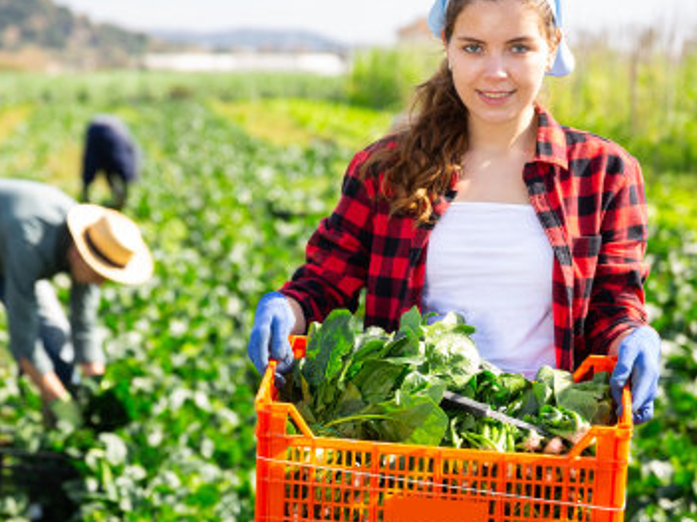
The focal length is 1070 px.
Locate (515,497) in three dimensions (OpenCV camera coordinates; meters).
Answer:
(0.27, 0.39, 1.79)

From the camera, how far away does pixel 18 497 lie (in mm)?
4409

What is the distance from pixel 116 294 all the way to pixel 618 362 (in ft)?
18.3

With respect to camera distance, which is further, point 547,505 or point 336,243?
point 336,243

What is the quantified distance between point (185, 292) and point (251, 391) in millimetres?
1830

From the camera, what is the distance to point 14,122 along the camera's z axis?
2939 centimetres

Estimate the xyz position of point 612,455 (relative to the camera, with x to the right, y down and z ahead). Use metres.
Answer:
(0.43, 0.32, 1.77)

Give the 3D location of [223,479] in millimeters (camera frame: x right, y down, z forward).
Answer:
(-528, 921, 4519)

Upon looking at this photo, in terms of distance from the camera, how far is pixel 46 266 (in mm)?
4228

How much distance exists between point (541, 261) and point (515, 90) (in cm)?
33

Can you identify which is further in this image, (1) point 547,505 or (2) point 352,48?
(2) point 352,48

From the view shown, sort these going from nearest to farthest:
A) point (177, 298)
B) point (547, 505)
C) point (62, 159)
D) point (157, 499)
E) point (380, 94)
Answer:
point (547, 505) < point (157, 499) < point (177, 298) < point (62, 159) < point (380, 94)

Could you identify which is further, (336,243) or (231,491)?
(231,491)

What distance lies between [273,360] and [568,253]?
612mm

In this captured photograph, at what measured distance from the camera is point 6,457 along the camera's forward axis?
473cm

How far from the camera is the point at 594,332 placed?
2210 mm

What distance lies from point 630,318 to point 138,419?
9.77 ft

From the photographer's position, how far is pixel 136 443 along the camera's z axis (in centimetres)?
451

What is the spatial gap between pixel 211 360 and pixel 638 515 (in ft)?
8.59

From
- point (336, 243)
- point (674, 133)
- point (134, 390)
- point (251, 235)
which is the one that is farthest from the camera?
point (674, 133)

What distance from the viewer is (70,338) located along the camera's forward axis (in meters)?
4.77

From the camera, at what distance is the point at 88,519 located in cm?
408

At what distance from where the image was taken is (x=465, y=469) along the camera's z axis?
1.83m
